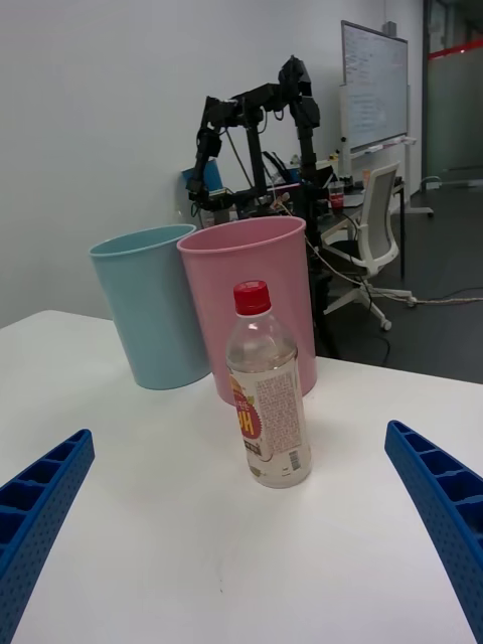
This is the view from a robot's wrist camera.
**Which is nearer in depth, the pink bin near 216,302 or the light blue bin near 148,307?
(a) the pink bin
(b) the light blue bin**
a

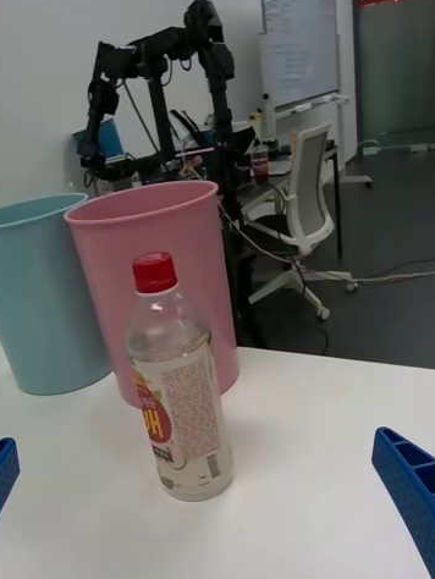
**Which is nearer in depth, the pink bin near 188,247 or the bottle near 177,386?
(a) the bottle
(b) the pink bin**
a

